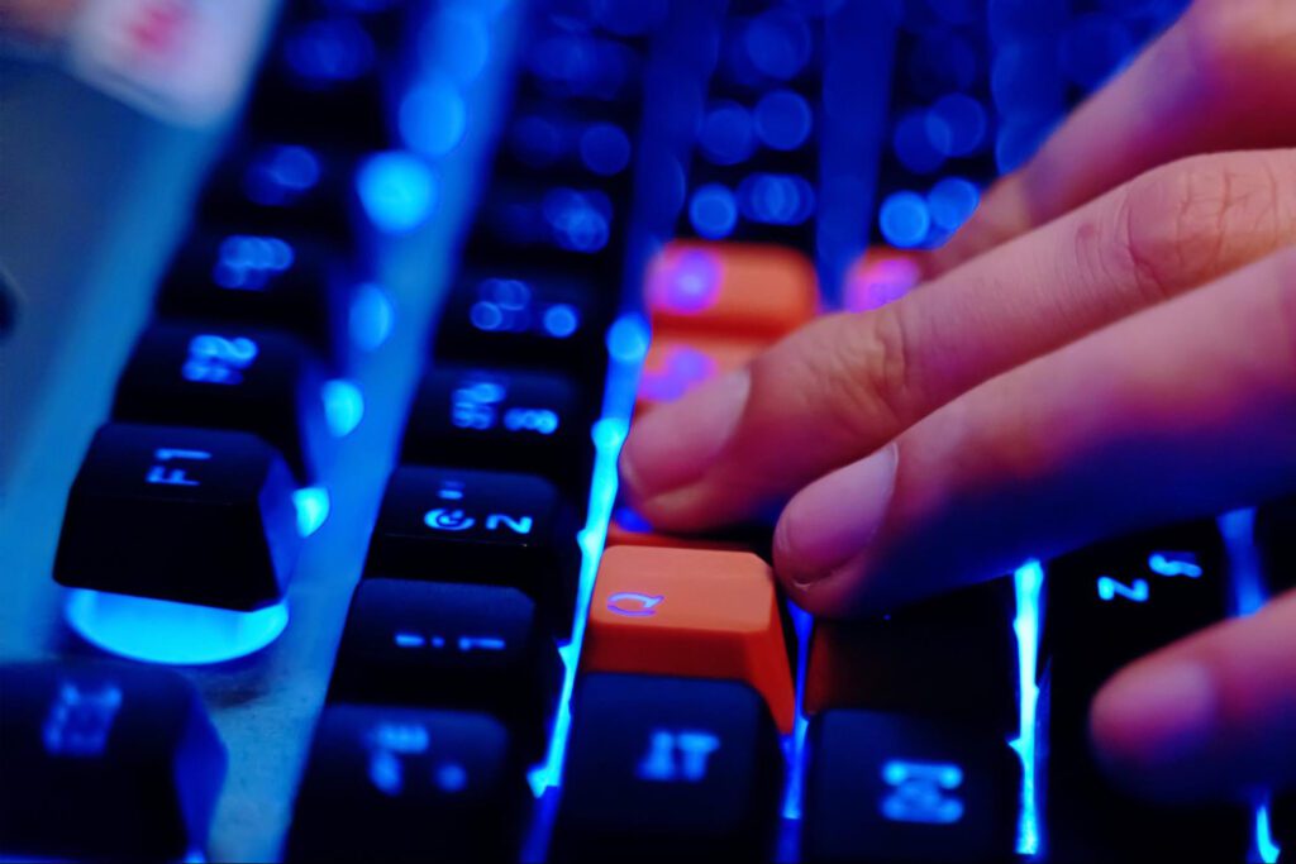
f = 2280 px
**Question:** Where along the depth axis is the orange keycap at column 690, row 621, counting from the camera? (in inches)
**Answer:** Roughly 7.3in

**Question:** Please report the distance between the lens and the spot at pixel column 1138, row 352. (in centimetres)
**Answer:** Roughly 18.2cm

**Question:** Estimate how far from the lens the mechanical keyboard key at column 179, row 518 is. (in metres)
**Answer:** Roughly 0.185m

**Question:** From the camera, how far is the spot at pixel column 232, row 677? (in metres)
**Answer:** Roughly 0.187m

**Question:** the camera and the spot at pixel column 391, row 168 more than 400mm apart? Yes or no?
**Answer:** No

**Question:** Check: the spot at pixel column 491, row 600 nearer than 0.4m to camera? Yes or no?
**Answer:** Yes

